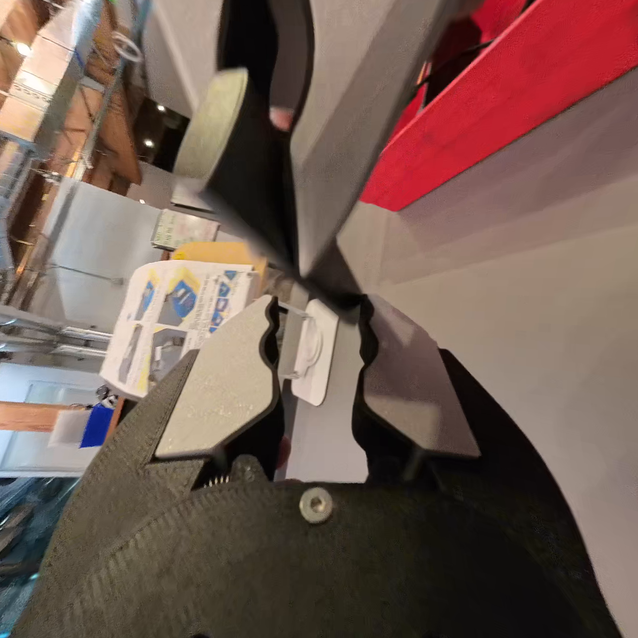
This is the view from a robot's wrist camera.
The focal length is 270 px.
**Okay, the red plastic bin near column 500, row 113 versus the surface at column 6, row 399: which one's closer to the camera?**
The red plastic bin near column 500, row 113

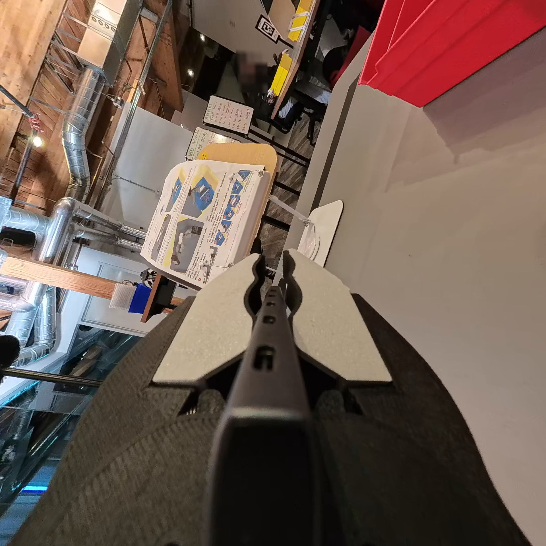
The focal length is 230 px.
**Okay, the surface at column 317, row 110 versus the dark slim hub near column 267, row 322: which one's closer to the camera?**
The dark slim hub near column 267, row 322

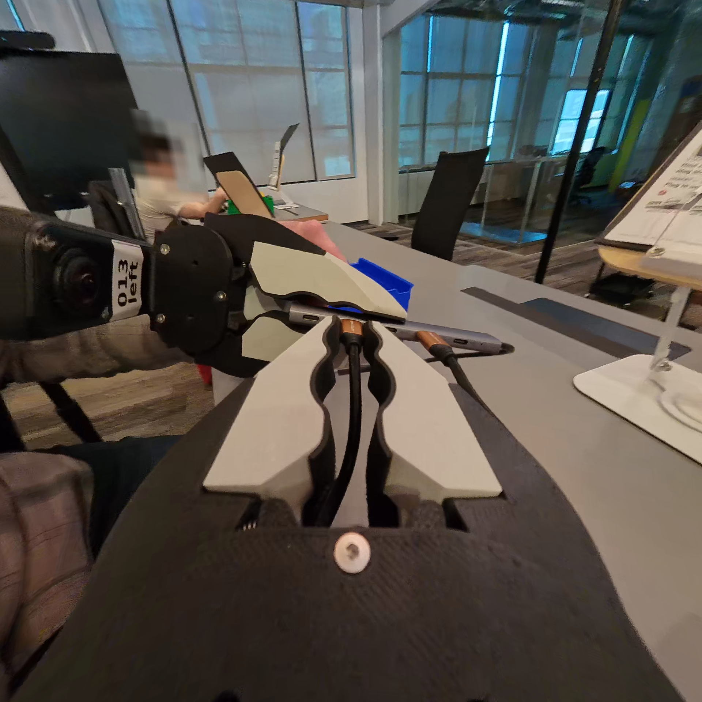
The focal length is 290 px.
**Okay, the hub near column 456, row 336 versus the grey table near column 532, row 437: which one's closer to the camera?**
The hub

